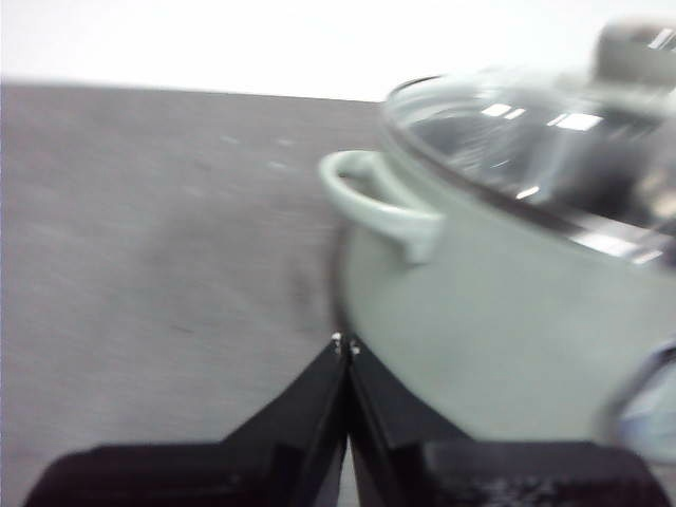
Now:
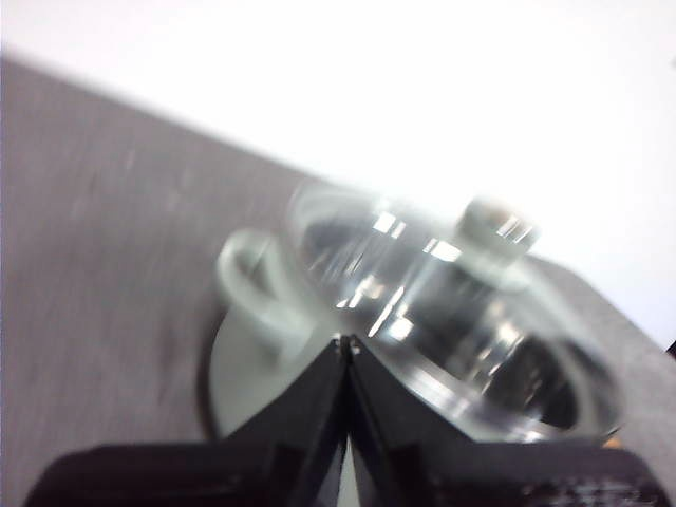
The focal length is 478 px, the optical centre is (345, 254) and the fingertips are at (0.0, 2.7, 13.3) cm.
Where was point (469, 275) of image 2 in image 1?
[622, 112]
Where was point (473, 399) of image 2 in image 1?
[668, 246]
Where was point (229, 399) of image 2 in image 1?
[369, 312]
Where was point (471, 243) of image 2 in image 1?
[615, 82]
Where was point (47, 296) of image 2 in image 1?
[179, 269]
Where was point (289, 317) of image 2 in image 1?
[414, 211]
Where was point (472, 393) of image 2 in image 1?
[665, 239]
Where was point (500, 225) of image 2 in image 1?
[652, 38]
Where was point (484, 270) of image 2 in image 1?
[640, 103]
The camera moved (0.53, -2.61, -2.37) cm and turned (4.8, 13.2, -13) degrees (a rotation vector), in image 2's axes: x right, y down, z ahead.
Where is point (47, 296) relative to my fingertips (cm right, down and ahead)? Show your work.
Same point in image 1: (179, 269)
Lens distortion: small
Corrected for the turn = (179, 269) rotated by (-4.8, -13.2, 13) degrees = (39, 257)
Disparity in y = 257 - 296 = -39 px
Pixels from centre = 257 - 254 = 3 px
Depth = (focal length · move down - pixels from centre · move ahead) / disparity = (478 · (-2.61) - 3 · (-2.37)) / (-39) = (-1247.58 - (-7.11)) / (-39) = -1240.47 / (-39) = 31.8 cm
Right of the camera = (x - centre x) · depth / focal length = (47 - 345) · 31.8 / 478 = -19.8 cm
Down from the camera = (y - centre y) · depth / focal length = (296 - 254) · 31.8 / 478 = 2.8 cm
Offset = (right, down, depth) - fingertips = (-19.8, 2.8, 31.8) - (0.0, 2.7, 13.3) = (-19.8, 0.1, 18.5) cm
Between the fingers? no
